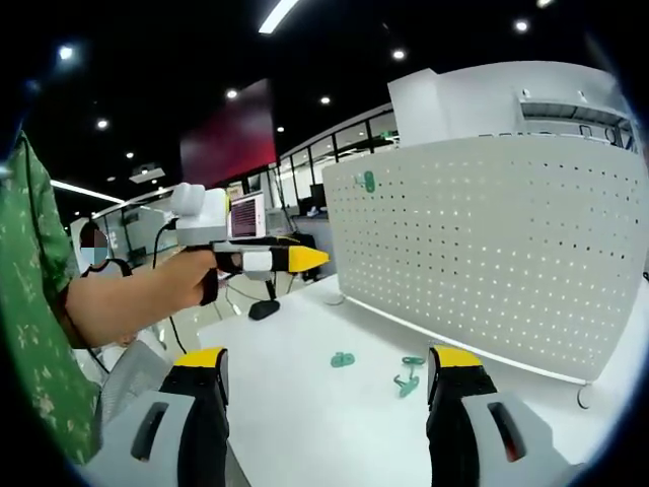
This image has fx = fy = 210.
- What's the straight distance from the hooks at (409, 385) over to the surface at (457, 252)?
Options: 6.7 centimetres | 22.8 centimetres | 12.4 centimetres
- 22.8 centimetres
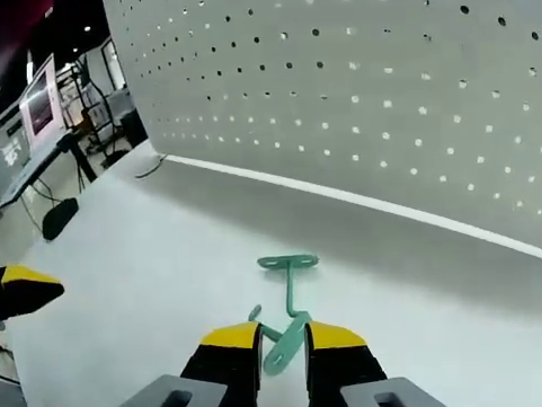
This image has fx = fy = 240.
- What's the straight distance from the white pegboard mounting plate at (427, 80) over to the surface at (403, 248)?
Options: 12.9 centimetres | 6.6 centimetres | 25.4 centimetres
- 12.9 centimetres
